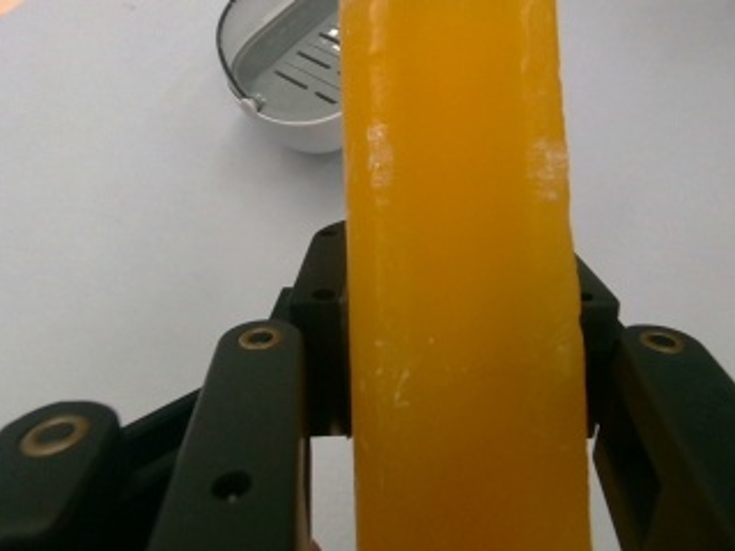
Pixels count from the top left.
<question>If you measured from the camera, would the point at (476, 510) or the point at (731, 299) be closer?</question>
<answer>the point at (476, 510)</answer>
<question>The point at (134, 223) is how far from the camera?</question>
<answer>26.7 cm</answer>
<question>Of the orange soap bar at (460, 276) and the point at (641, 212), which one is farther from the camera? Not visible? Then just say NOT_FOUND.</question>
<answer>the point at (641, 212)</answer>
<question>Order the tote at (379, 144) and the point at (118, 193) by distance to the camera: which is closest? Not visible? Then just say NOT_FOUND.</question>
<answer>NOT_FOUND</answer>
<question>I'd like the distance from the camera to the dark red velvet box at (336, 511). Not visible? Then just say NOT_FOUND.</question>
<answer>NOT_FOUND</answer>
